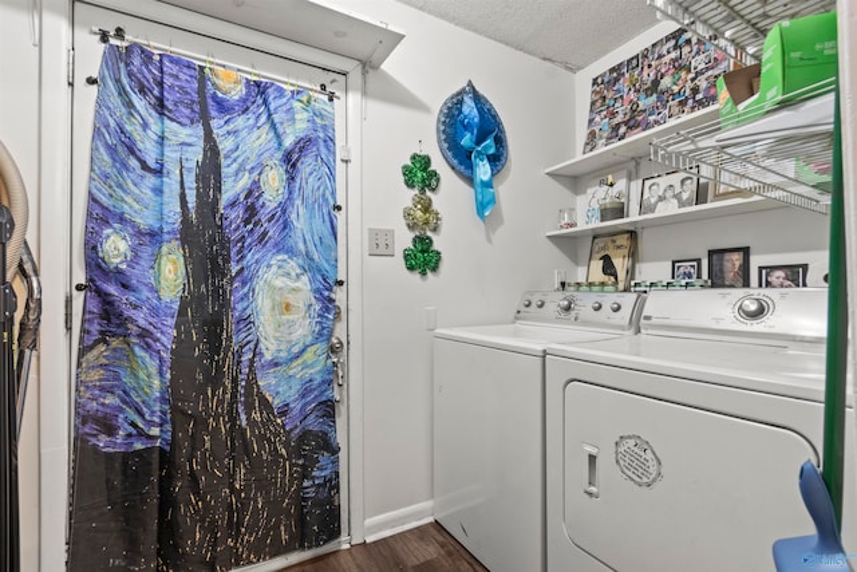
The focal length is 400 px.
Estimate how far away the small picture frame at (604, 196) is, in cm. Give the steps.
Opposite edges: (627, 170), (580, 222)
Physical size ≈ 39.7 cm
Apparent size = √((627 - 580)² + (222 - 170)²) = 70 px
Depth = focal length × physical size / apparent size = 400 × 39.7 / 70 = 226.9 cm
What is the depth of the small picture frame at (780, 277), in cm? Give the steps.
Opposite edges: (758, 277), (807, 275)
Physical size ≈ 19.9 cm
Apparent size = √((807 - 758)² + (277 - 275)²) = 49 px
Depth = focal length × physical size / apparent size = 400 × 19.9 / 49 = 162.4 cm
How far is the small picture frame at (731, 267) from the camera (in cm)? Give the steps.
Opposite edges: (707, 267), (749, 267)
Physical size ≈ 19.0 cm
Apparent size = 749 - 707 = 42 px
Depth = focal length × physical size / apparent size = 400 × 19.0 / 42 = 181.0 cm
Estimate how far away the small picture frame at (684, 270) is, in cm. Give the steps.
Opposite edges: (671, 269), (701, 269)
Physical size ≈ 14.5 cm
Apparent size = 701 - 671 = 30 px
Depth = focal length × physical size / apparent size = 400 × 14.5 / 30 = 193.3 cm
